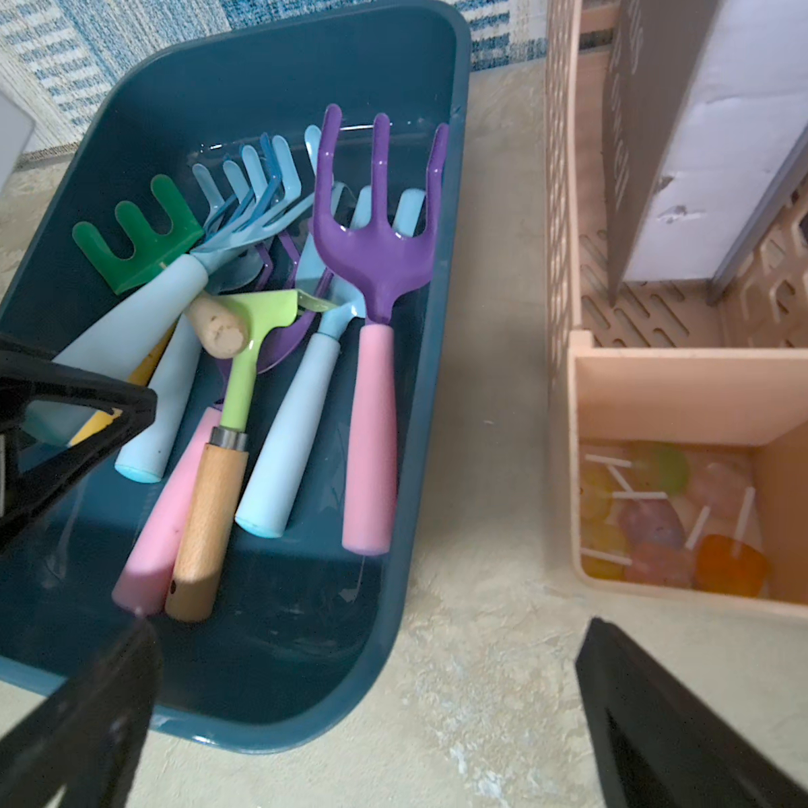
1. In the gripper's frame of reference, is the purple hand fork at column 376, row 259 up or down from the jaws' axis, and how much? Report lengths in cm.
Shift 4.1 cm up.
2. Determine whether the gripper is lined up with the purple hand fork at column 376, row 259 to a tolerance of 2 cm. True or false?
False
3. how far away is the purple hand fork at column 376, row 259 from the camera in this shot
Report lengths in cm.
25.2 cm from the camera.
